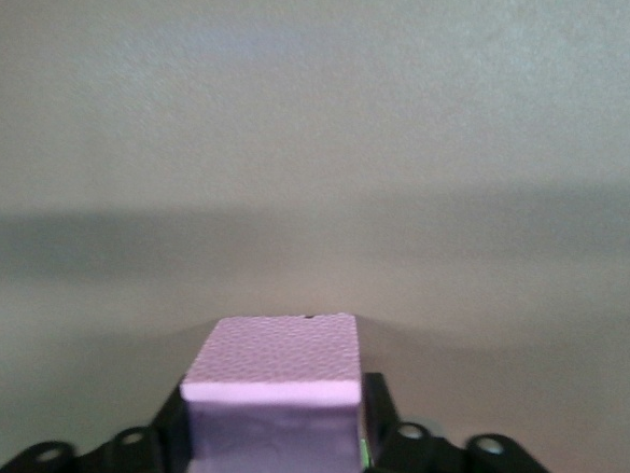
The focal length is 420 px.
Input: How far is the spot at pixel (165, 158) from me, looking through this camera?
Output: roughly 17.3 centimetres
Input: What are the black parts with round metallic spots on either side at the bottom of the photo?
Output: The gripper's fingers
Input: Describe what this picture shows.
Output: A black gripper holds a pinkish-purple block with a textured top in front of a plain, greyish surface with soft shadows.
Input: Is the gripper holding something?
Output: Yes, the gripper is holding something between its fingers.
